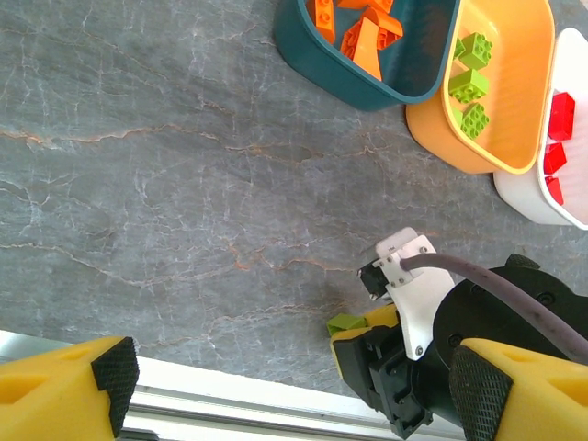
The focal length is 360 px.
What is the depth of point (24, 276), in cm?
23.3
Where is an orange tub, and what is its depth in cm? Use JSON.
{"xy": [519, 27], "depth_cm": 46.3}
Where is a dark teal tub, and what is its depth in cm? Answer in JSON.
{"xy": [413, 63], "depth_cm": 36.9}
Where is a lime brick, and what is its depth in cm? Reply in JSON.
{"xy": [470, 84], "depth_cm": 40.9}
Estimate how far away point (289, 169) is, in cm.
33.0
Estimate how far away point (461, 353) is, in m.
0.089
